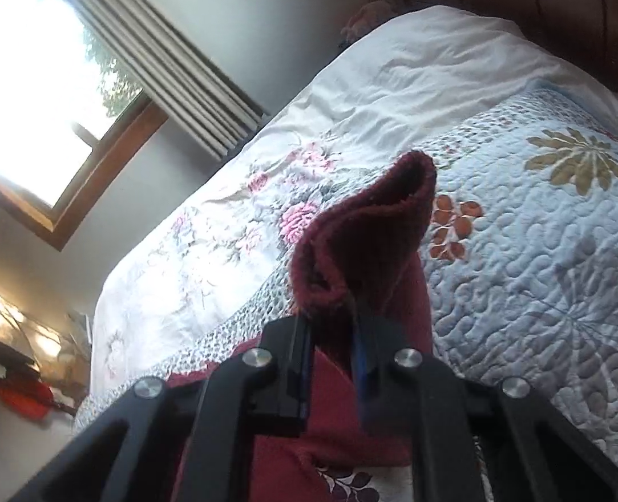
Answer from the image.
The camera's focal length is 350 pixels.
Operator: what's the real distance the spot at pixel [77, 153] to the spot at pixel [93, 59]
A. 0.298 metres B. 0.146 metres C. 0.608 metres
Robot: C.
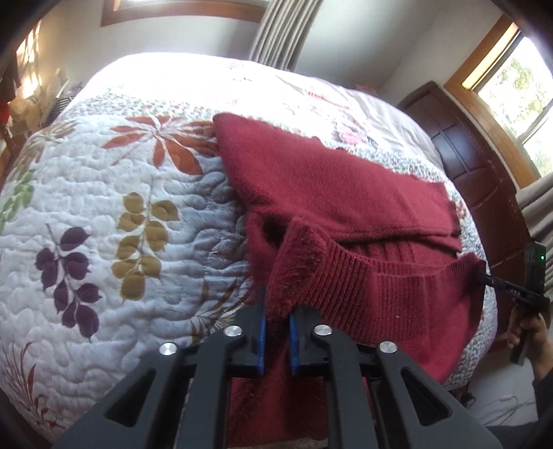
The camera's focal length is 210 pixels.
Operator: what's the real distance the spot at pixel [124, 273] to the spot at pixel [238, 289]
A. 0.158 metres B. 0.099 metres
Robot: B.
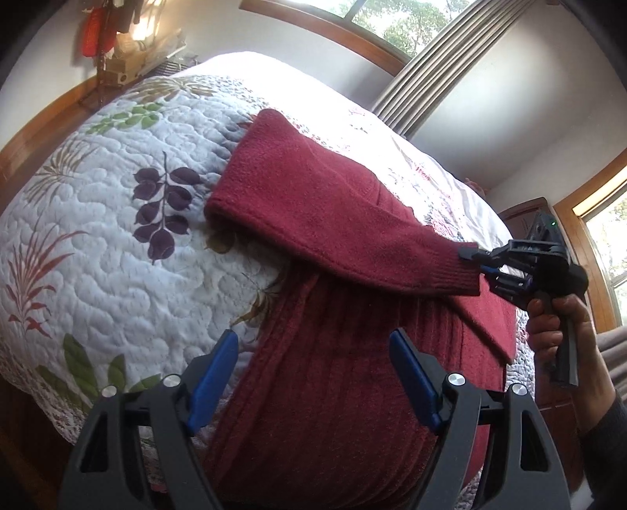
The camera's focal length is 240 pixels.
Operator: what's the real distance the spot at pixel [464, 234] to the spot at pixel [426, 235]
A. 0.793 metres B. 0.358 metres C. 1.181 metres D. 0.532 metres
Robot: A.
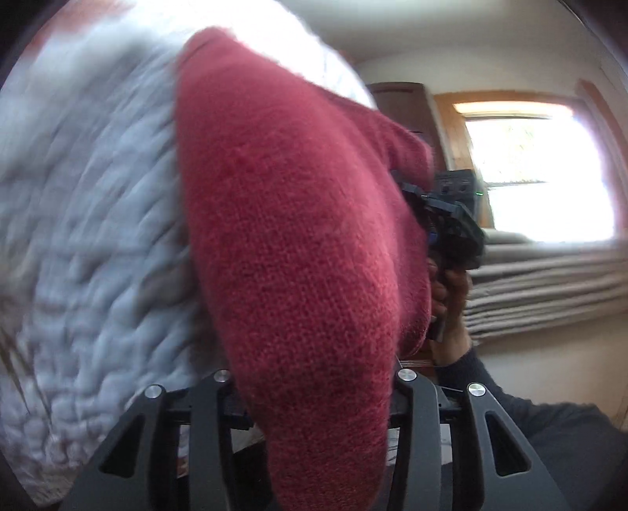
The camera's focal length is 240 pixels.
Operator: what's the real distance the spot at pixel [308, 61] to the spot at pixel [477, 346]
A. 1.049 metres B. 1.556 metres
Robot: B.
